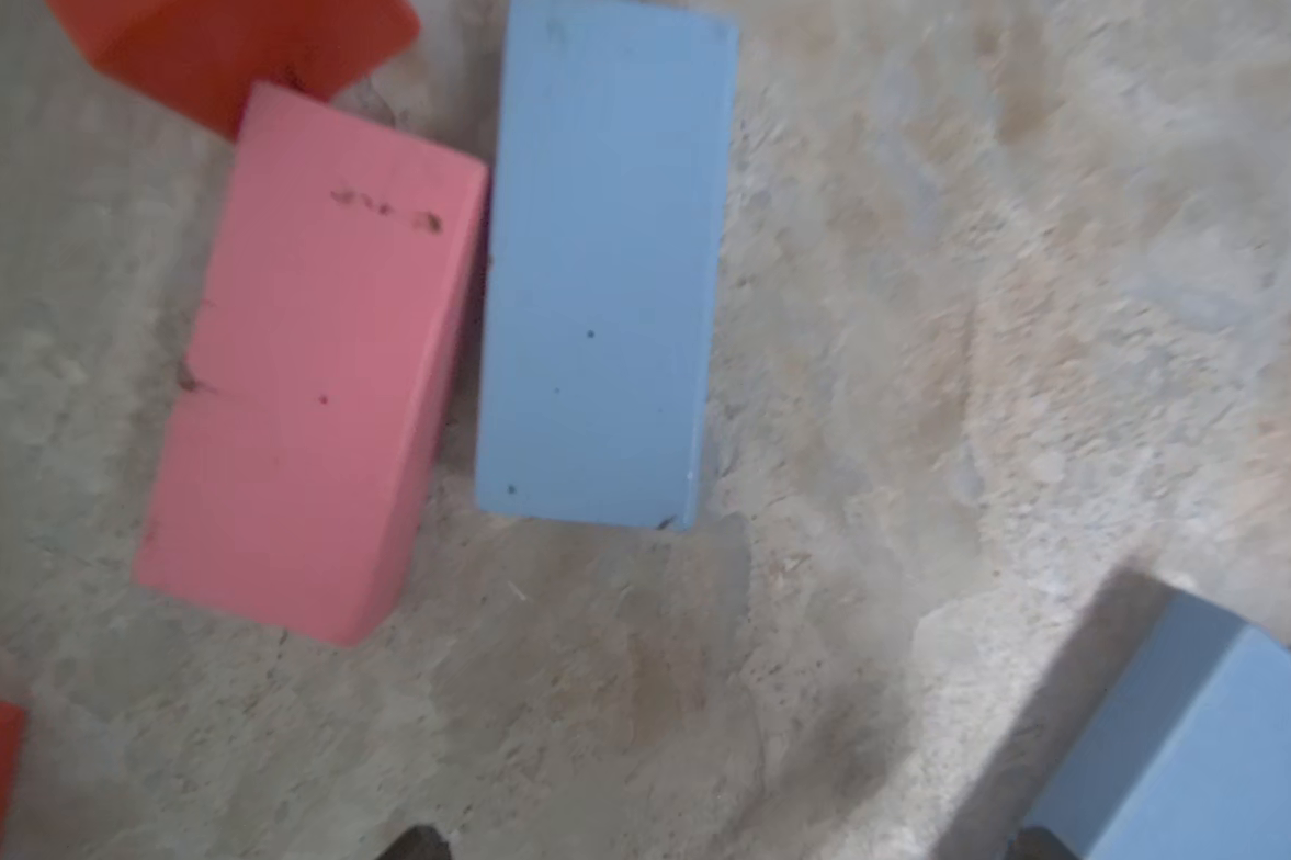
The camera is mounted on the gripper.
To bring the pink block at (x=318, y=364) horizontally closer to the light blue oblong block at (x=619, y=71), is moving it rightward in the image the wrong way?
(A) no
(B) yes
A
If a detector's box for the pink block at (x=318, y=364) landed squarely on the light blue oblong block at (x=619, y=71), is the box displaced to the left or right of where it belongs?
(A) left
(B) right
B
